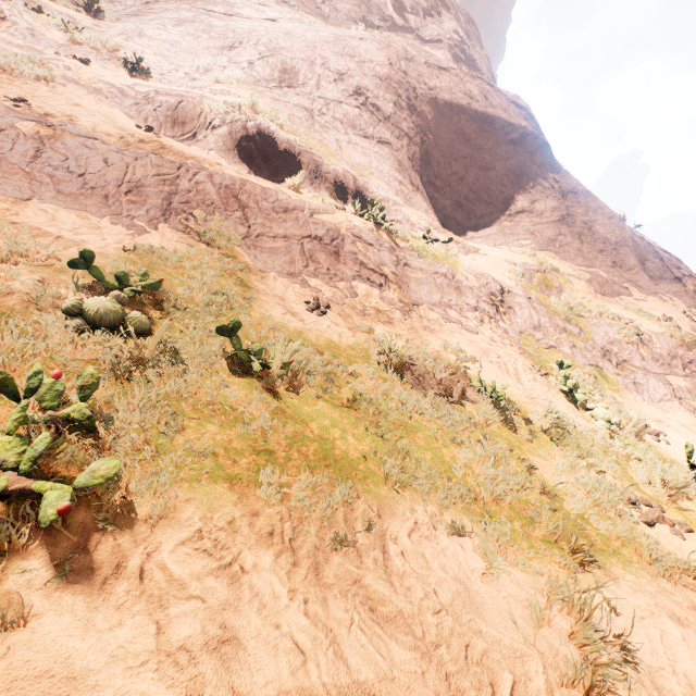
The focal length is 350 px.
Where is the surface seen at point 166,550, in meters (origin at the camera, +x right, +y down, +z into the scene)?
(-0.86, 0.96, 1.65)

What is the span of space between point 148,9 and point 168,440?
75.3 ft

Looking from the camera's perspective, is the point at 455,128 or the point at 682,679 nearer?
the point at 682,679

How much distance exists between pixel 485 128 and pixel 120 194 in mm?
15920

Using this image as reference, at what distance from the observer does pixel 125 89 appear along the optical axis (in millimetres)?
8398

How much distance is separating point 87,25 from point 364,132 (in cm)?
979

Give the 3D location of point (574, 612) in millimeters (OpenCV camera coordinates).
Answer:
(1391, 1624, 2135)

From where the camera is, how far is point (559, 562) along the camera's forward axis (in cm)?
249

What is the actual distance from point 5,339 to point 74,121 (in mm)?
6002

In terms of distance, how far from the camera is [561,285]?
35.4 ft

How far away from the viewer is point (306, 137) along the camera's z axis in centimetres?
1019

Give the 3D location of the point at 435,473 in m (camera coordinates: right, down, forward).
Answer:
(0.72, 1.03, 2.86)

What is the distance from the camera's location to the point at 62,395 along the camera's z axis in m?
2.08

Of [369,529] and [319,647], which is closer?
[319,647]

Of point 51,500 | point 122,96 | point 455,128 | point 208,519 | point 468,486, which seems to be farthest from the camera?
point 455,128

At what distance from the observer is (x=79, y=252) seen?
3.51 meters

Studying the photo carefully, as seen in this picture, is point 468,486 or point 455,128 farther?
point 455,128

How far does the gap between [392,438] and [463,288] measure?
5564mm

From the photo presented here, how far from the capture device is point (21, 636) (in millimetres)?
1231

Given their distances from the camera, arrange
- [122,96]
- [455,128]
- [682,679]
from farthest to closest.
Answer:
[455,128] → [122,96] → [682,679]

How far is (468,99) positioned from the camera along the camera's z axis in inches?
609

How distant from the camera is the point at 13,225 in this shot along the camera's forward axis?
14.5ft

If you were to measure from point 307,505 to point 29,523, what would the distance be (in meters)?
1.30
